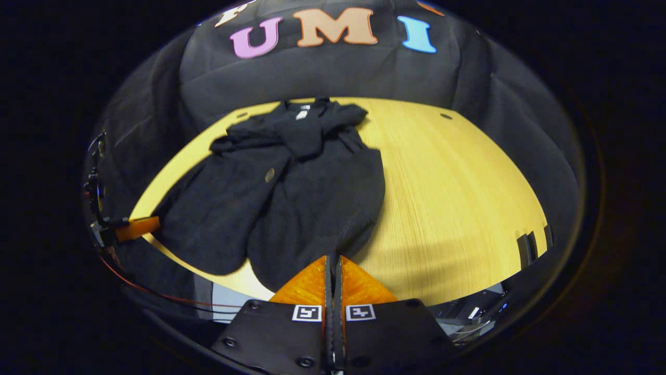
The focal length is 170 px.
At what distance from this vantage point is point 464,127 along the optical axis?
441mm

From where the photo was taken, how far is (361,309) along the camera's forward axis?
67mm

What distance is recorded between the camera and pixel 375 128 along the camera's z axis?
0.395 m

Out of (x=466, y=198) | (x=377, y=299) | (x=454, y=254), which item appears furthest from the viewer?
(x=466, y=198)

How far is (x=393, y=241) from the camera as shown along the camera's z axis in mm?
186

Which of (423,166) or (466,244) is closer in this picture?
(466,244)

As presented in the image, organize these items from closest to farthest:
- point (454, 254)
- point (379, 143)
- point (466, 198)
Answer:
point (454, 254) → point (466, 198) → point (379, 143)

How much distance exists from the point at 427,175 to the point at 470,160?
0.179 metres

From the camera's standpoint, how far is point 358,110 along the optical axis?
374mm

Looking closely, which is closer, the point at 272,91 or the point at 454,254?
the point at 454,254

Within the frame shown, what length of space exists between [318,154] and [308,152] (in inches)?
0.76

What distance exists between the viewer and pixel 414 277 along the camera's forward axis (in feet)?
0.500

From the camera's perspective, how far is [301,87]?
0.619 meters

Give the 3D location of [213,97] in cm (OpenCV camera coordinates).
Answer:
(-63.6, -66.3, 58.9)

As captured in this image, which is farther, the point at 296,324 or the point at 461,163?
the point at 461,163

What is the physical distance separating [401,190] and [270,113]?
19.87 inches

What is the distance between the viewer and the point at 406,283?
0.150 m

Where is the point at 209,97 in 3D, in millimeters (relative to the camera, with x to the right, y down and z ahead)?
(-656, -662, 583)

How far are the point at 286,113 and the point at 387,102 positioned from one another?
17.14 inches

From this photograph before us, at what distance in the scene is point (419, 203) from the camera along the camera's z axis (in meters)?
0.219

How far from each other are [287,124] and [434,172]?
29.5 centimetres

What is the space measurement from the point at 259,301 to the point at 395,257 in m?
0.151

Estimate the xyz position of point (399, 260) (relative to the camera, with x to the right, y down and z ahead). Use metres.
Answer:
(0.078, 0.071, 0.169)
